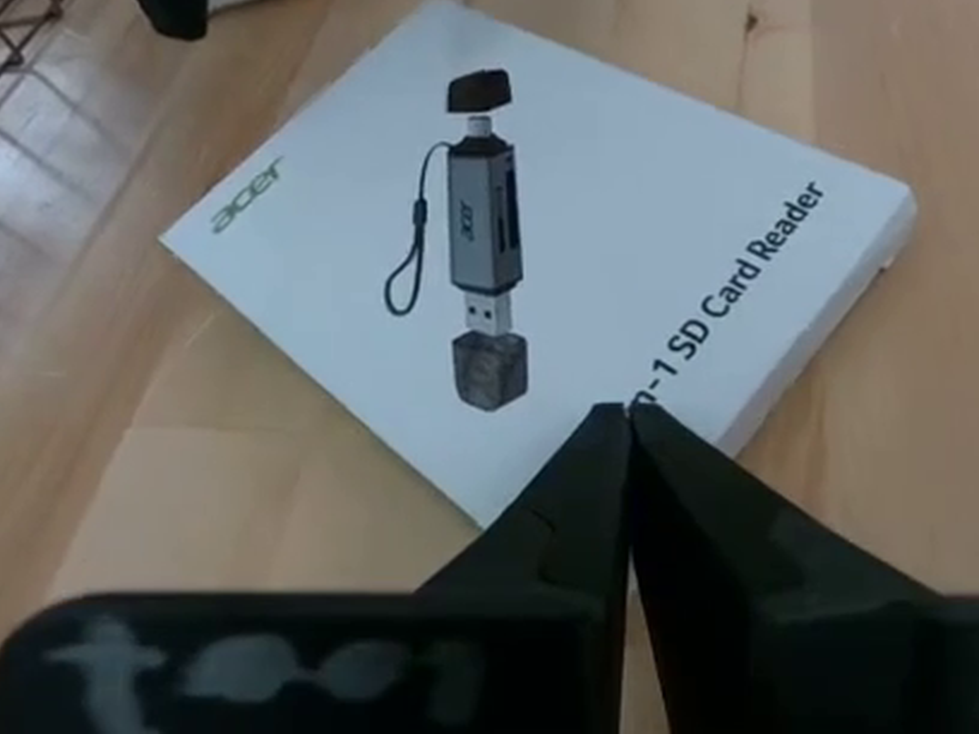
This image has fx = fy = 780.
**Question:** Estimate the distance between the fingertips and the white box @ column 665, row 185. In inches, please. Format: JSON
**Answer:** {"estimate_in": 1.9}

